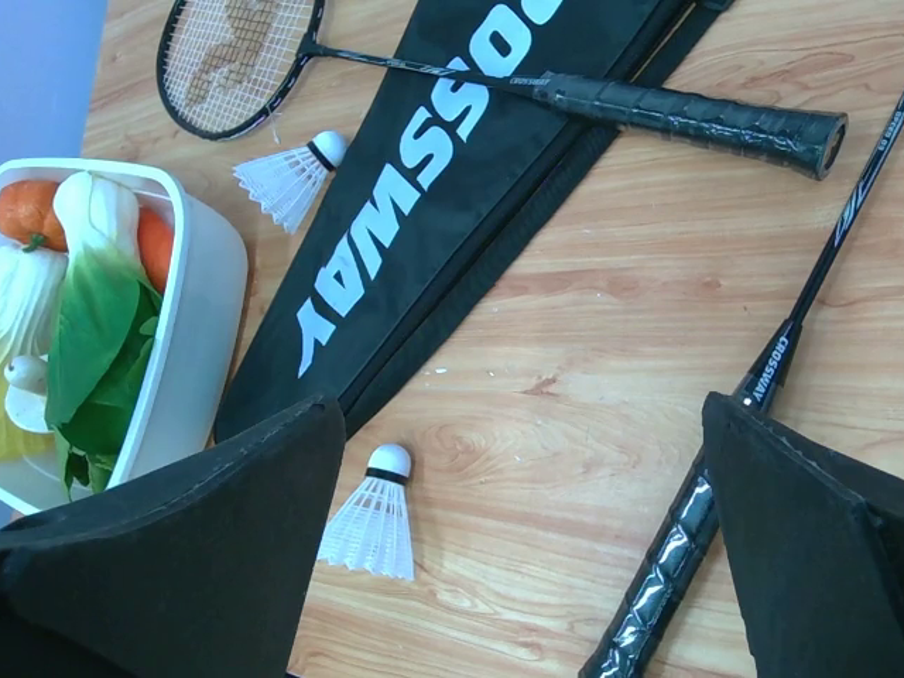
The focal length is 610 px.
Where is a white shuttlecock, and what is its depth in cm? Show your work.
Pixel: (281, 177)
Endpoints: (260, 205), (326, 131)
Size in pixels = sqrt((326 - 260)^2 + (205 - 131)^2) = 99 px
Real size: about 7.3 cm
Distance = focal length * real size / size in pixels = 610 * 7.3 / 99 = 45.0 cm
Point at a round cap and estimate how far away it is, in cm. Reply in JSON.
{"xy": [390, 459], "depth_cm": 37.3}
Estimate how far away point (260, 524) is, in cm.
10.4
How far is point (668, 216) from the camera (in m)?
0.337
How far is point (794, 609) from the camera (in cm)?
9.7
